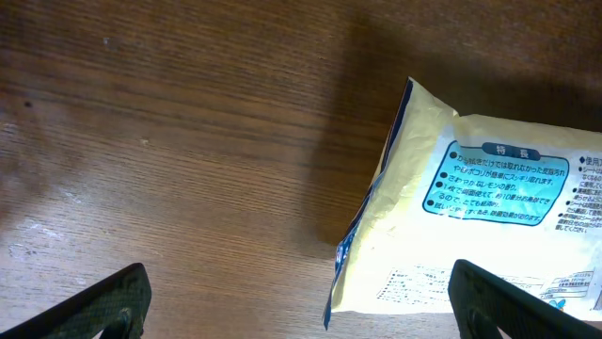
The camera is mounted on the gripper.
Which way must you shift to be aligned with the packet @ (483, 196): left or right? right
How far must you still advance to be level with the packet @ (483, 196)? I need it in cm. 4.3
